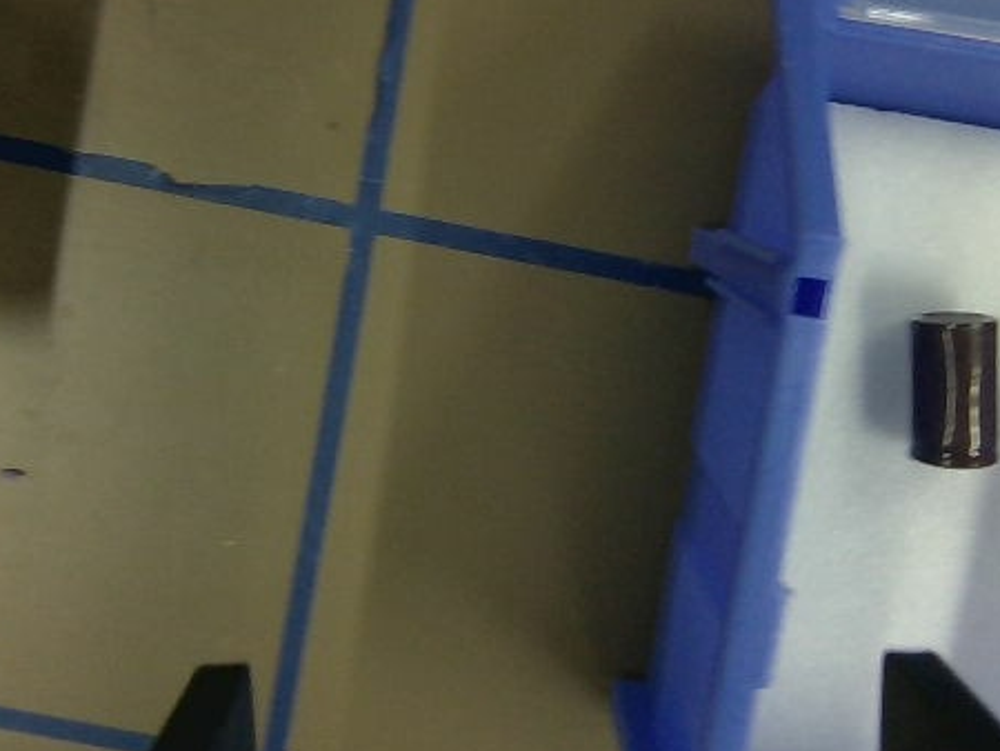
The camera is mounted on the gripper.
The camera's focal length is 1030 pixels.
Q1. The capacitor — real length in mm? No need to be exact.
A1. 58

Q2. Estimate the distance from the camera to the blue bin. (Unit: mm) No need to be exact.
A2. 295

